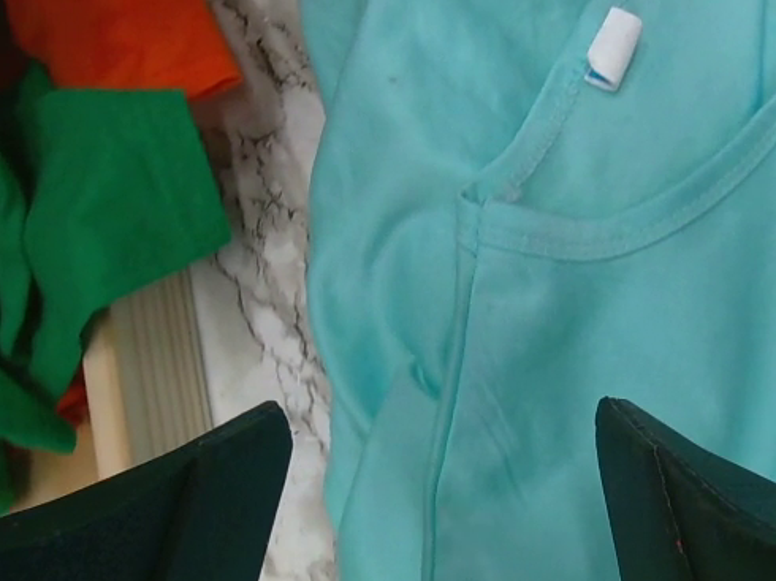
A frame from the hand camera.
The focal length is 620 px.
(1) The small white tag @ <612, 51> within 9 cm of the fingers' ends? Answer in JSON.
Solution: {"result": false}
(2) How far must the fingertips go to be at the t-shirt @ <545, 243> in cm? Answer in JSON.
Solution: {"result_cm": 8.1}
